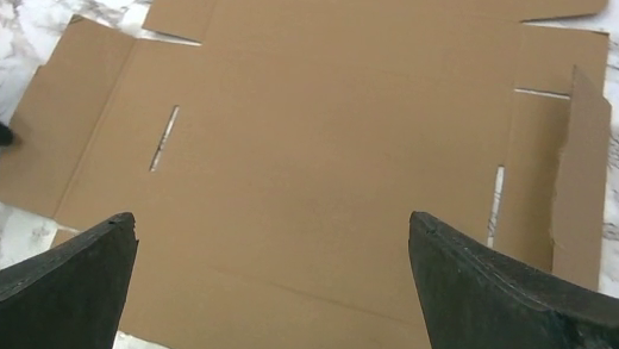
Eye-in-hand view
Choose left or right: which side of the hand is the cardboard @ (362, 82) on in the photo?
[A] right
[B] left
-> A
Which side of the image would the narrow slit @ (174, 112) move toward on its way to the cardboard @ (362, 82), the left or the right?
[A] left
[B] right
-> B
